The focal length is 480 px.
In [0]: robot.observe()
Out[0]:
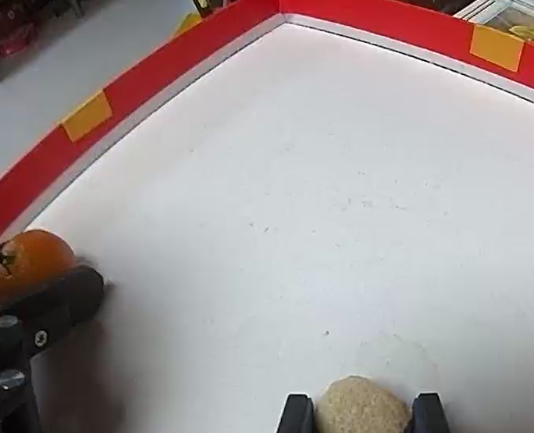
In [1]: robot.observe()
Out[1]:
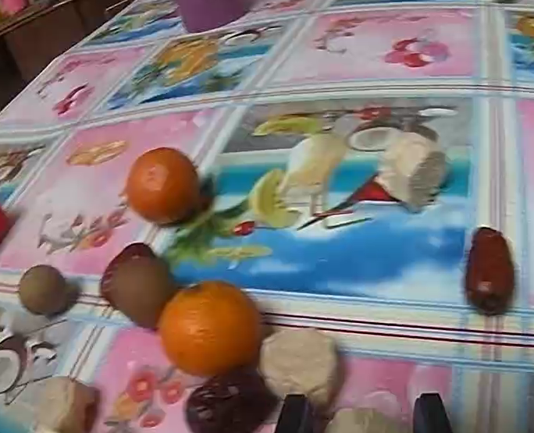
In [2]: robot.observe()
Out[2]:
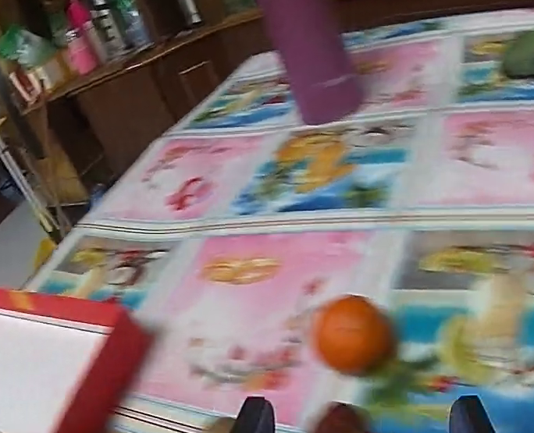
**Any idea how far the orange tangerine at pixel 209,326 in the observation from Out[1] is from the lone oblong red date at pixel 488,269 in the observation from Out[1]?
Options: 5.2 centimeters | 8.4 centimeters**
8.4 centimeters

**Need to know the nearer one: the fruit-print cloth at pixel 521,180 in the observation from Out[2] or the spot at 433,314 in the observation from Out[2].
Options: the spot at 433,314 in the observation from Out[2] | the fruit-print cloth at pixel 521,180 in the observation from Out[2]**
the spot at 433,314 in the observation from Out[2]

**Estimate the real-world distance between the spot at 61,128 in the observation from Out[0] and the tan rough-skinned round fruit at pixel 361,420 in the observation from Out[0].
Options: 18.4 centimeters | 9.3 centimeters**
18.4 centimeters

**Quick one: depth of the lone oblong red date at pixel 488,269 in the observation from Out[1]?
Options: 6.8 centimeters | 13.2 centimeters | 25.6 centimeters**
13.2 centimeters

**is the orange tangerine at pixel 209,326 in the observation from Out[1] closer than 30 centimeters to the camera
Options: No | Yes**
Yes

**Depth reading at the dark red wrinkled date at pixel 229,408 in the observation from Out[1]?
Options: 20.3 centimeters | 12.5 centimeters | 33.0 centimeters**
12.5 centimeters

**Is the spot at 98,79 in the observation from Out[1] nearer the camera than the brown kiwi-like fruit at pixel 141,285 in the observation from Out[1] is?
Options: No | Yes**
No

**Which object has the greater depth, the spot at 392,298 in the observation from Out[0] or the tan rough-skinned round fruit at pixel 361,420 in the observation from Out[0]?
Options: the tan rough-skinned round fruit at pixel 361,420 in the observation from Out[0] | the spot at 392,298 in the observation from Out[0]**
the spot at 392,298 in the observation from Out[0]

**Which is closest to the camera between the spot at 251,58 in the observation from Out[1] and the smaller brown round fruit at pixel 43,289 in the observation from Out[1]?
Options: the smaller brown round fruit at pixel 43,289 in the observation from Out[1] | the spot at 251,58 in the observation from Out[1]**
the smaller brown round fruit at pixel 43,289 in the observation from Out[1]

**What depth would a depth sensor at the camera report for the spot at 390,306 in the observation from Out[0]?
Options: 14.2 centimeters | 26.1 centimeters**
14.2 centimeters

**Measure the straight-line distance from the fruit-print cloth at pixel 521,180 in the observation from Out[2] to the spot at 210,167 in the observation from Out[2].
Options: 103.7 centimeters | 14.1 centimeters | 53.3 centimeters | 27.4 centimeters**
27.4 centimeters

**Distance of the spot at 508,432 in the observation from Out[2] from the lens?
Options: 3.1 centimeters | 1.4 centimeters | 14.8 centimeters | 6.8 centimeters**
14.8 centimeters

